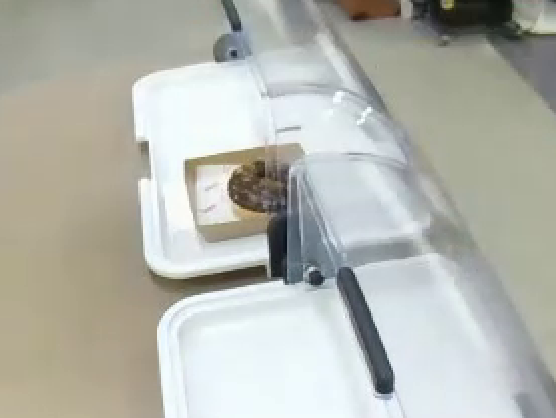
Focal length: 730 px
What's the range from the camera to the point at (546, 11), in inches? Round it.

130 in

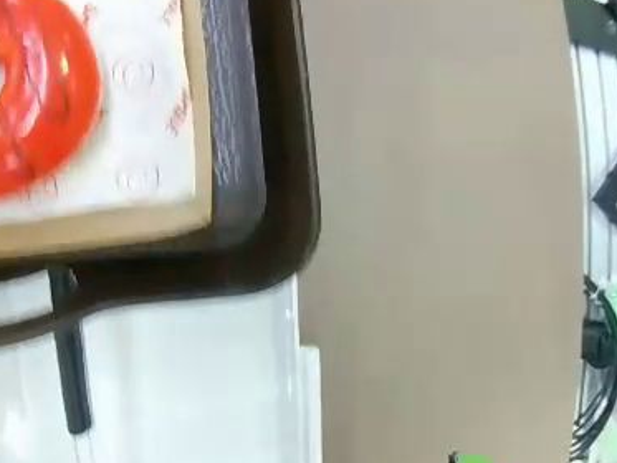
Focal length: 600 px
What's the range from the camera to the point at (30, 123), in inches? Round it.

8 in

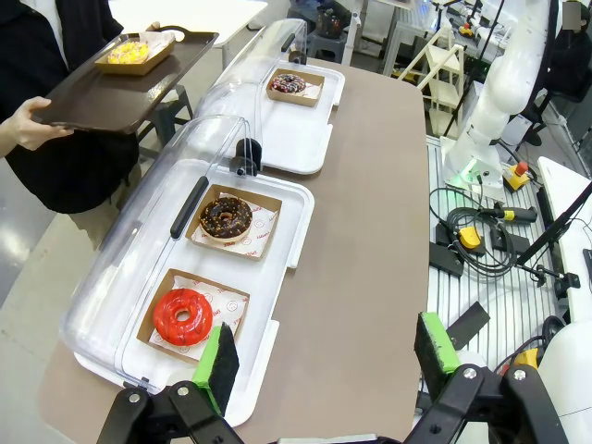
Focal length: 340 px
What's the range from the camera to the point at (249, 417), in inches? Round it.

16 in

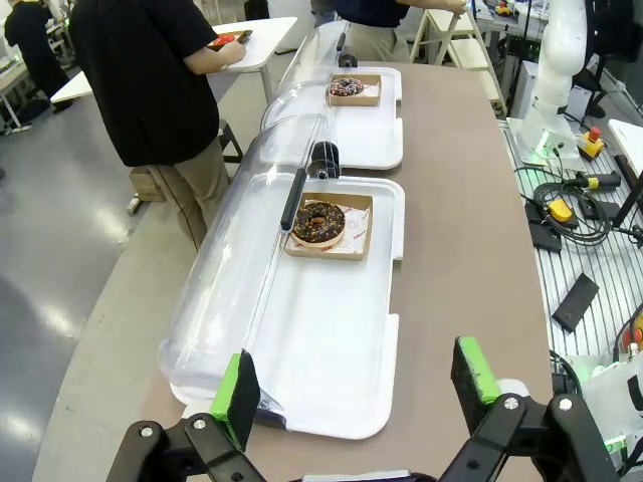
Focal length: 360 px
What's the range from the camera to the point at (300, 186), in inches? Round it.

17 in

